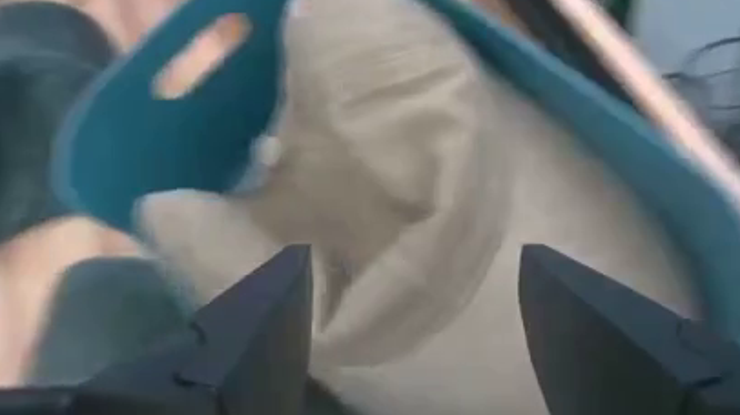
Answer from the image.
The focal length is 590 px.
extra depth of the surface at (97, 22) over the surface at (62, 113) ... 8 cm.
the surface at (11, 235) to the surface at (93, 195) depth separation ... 14 cm.
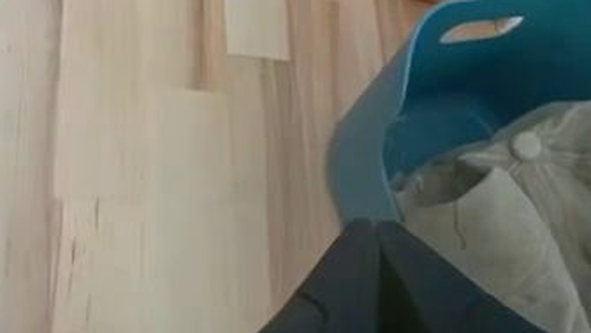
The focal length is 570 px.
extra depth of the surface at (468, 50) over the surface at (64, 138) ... 5 cm.
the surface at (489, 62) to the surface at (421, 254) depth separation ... 28 cm.
